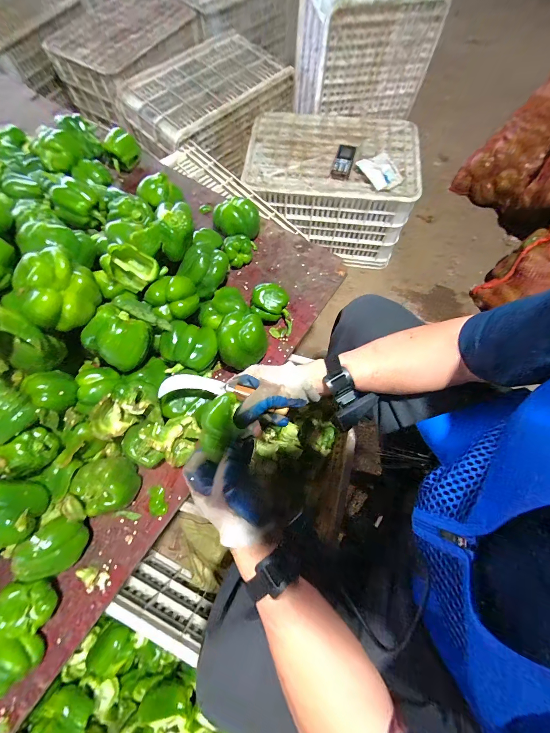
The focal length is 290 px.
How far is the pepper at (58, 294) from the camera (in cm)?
40.1
